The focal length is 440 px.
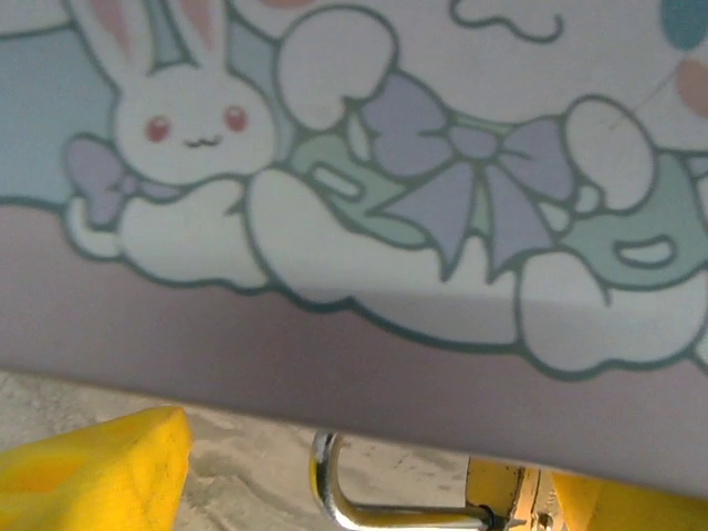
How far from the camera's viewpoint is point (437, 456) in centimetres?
10.9

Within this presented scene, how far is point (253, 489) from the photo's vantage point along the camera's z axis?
0.349 ft

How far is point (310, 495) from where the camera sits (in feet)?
0.352

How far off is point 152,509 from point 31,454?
2.2cm

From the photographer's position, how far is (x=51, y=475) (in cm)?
7.1

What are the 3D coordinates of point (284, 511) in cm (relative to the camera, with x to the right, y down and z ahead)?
(-1.8, 6.1, 10.7)

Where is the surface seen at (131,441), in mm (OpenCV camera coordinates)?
(-40, 31, 75)

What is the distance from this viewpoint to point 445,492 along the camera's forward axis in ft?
0.360

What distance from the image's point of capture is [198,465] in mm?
106

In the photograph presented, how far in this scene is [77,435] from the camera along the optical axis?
0.076m

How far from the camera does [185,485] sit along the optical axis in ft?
0.345

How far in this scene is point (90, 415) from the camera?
4.12 inches

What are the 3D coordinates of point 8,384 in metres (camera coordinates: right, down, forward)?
(-0.085, 0.029, 0.104)
